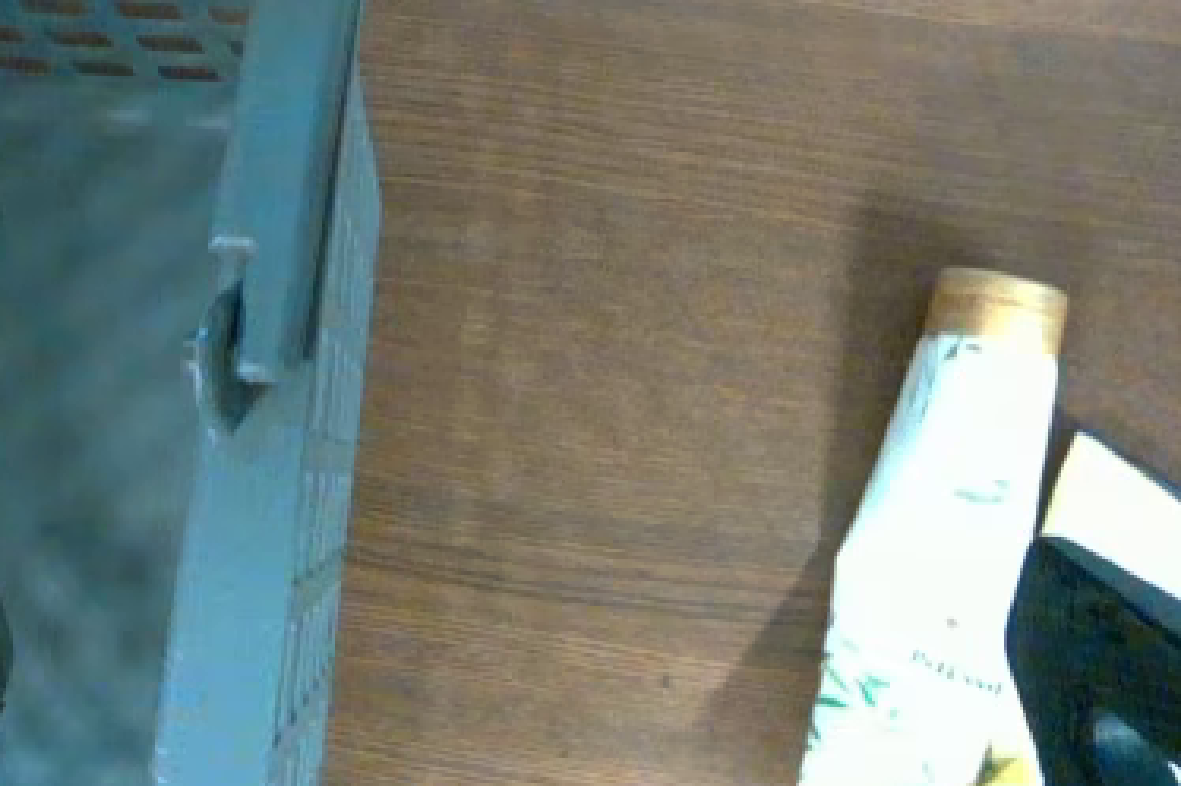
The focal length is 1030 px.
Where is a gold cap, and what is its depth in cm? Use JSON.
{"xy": [993, 304], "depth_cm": 38.6}
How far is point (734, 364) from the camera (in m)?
0.427
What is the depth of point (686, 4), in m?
0.468
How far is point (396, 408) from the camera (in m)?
0.429
